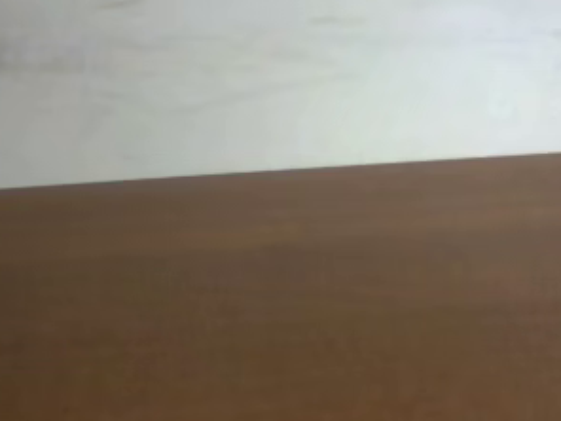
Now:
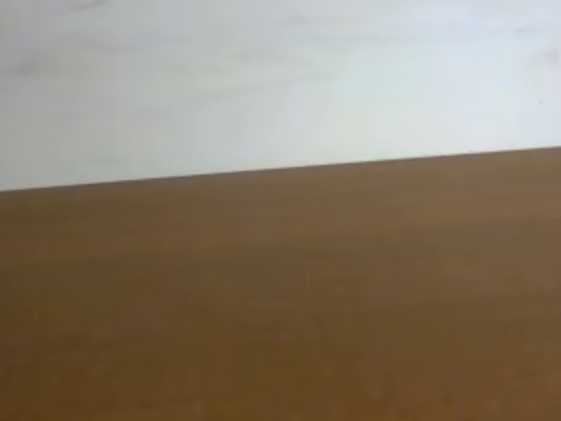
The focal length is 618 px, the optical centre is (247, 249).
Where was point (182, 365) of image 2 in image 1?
[209, 363]
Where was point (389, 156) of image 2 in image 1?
[417, 158]
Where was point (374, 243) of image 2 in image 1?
[402, 245]
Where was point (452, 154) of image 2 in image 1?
[481, 156]
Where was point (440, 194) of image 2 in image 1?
[470, 196]
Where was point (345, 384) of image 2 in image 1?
[374, 386]
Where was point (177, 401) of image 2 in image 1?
[204, 399]
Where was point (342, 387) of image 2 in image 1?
[370, 390]
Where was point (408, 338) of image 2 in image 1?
[438, 341]
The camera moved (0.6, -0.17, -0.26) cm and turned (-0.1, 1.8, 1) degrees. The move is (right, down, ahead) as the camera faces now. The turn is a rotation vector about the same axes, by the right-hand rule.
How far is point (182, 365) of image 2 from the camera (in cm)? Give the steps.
In image 1: (209, 363)
Lens distortion: small
Without the rotation = (209, 363) rotated by (0.1, -1.8, -1) degrees = (191, 363)
Shift in x = 191 - 182 = 9 px, too small to triangulate
Depth by eye ~ 37.6 cm
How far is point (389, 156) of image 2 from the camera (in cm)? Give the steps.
In image 1: (417, 158)
Lens distortion: small
Without the rotation = (417, 158) rotated by (0.1, -1.8, -1) degrees = (395, 155)
Shift in x = 395 - 389 = 6 px, too small to triangulate
Depth by eye ~ 64.6 cm
